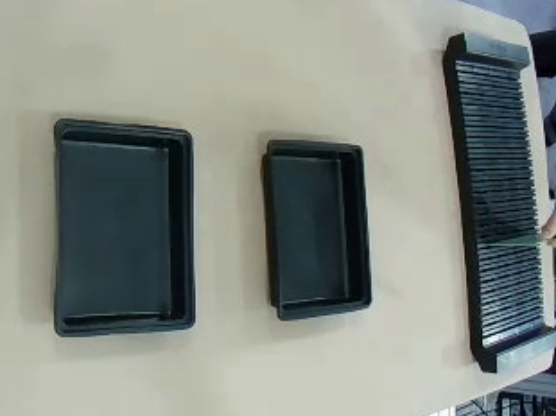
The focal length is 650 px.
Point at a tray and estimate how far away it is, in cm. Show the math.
Pixel: (124, 257)
Edges: (58, 226), (192, 226)
Apparent size = 192 - 58 = 134 px
Real size: about 12.8 cm
Depth = focal length * real size / apparent size = 650 * 12.8 / 134 = 62.1 cm
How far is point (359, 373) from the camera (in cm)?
75.7
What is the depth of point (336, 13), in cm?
74.7
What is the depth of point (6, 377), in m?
0.55
